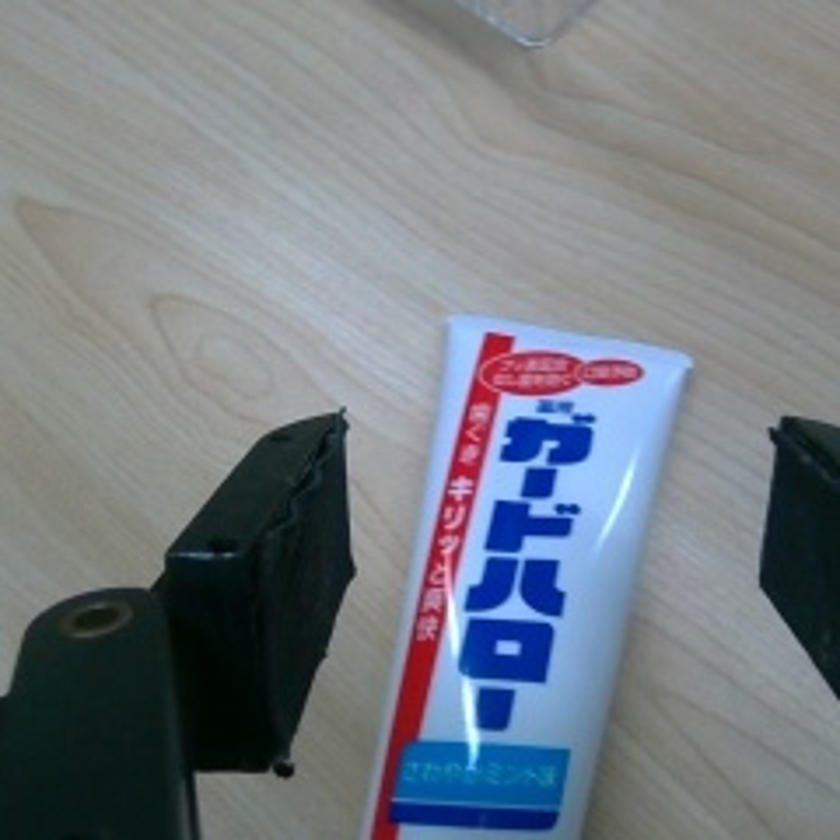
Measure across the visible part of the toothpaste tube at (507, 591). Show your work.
True size ≈ 4.5 cm
Edge pixels: (413, 575), (624, 612)
Size in pixels = √((624 − 413)² + (612 − 575)²) = 214 px
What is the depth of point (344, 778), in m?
0.17
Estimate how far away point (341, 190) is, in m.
0.22
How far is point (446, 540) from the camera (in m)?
0.16
